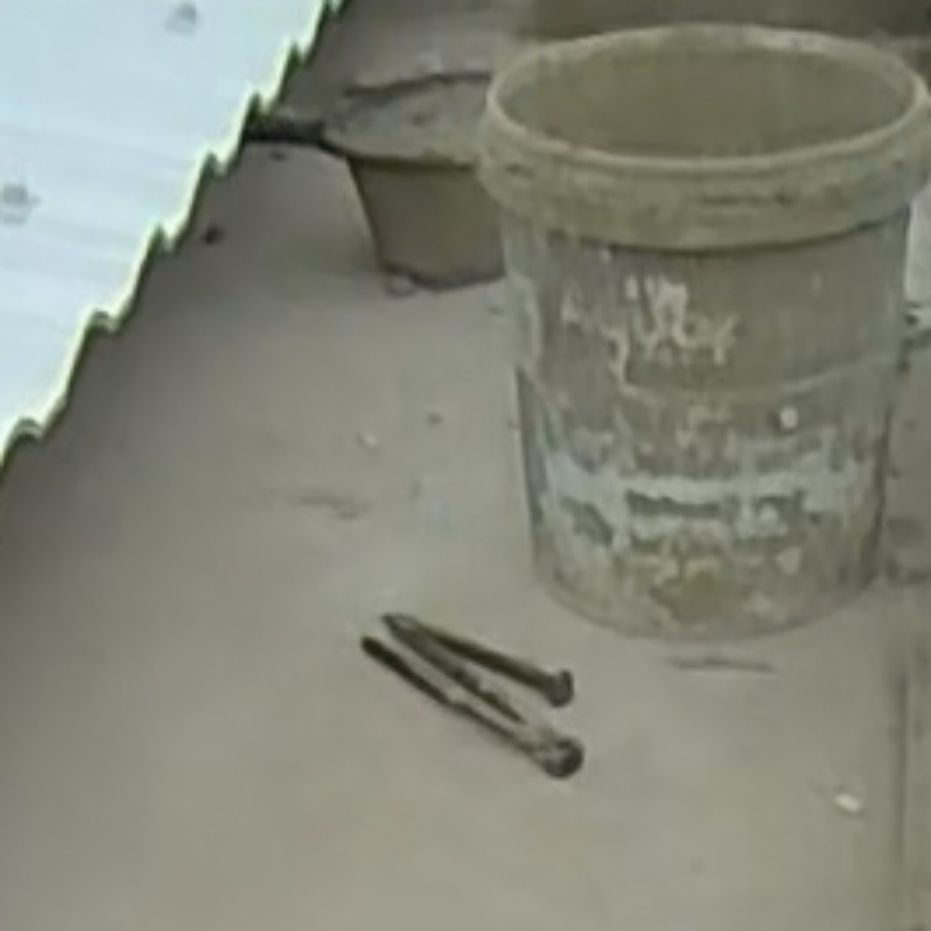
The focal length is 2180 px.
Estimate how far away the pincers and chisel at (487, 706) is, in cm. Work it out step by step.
Edge pixels: (380, 619), (585, 752)
True size ≈ 17.1 cm
Size in the image = √((585 − 380)² + (752 − 619)²) = 244 px
Depth = focal length × true size / size in the image = 2180 × 17.1 / 244 = 152.8 cm
